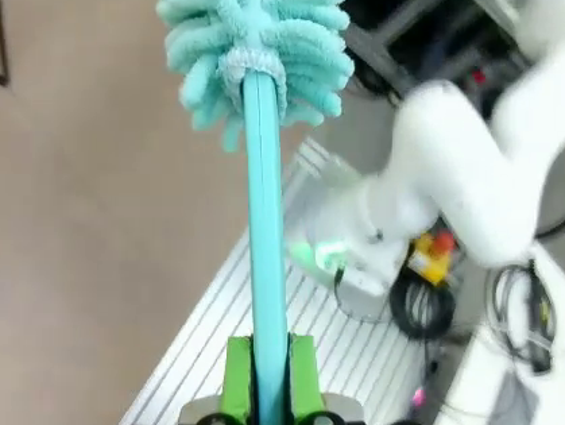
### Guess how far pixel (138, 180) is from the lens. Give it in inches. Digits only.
25.5

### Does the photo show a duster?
Yes.

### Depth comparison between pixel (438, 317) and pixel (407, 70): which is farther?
pixel (407, 70)

